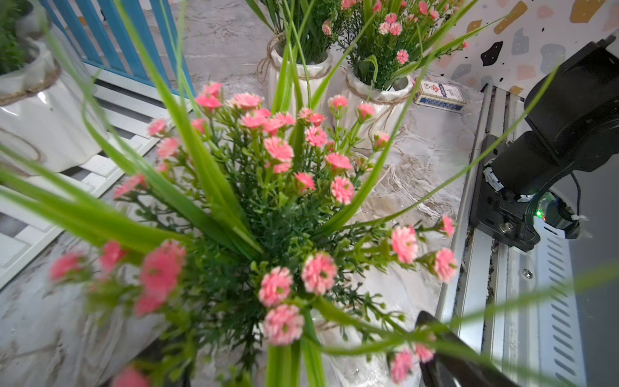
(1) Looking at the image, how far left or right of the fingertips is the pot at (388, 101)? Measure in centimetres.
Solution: right 10.0
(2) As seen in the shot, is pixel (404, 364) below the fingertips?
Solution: yes
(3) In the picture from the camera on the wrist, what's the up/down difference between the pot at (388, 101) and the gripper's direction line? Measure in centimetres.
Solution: up 7.0
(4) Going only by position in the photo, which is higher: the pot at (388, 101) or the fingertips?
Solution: the pot at (388, 101)
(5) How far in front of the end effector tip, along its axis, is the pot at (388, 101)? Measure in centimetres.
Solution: 22.4
